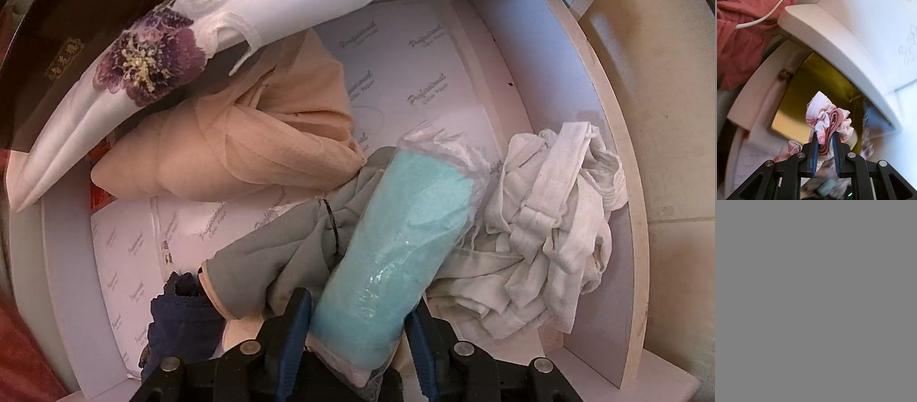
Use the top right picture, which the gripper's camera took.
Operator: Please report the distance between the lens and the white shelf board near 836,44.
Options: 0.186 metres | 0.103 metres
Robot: 0.186 metres
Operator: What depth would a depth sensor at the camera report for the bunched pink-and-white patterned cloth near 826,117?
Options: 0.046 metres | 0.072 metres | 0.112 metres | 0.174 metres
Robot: 0.112 metres
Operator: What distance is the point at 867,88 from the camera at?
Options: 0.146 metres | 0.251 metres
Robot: 0.251 metres
